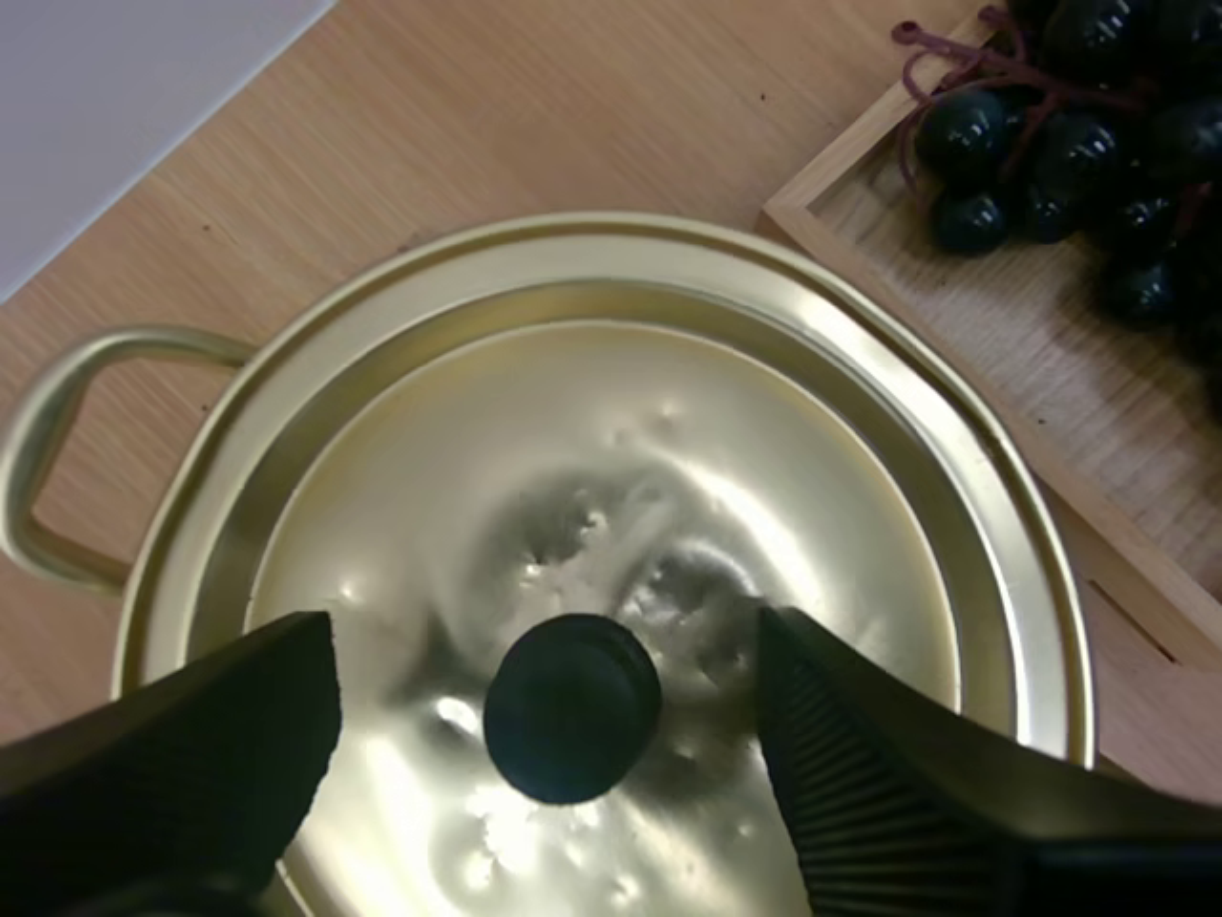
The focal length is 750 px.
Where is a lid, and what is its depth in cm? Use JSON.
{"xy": [642, 421], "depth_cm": 13.8}
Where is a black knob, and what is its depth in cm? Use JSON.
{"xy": [575, 692], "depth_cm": 10.4}
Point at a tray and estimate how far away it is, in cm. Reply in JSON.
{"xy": [1100, 405], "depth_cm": 19.4}
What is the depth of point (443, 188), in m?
0.223
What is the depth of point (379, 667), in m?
0.134
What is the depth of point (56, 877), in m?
0.061
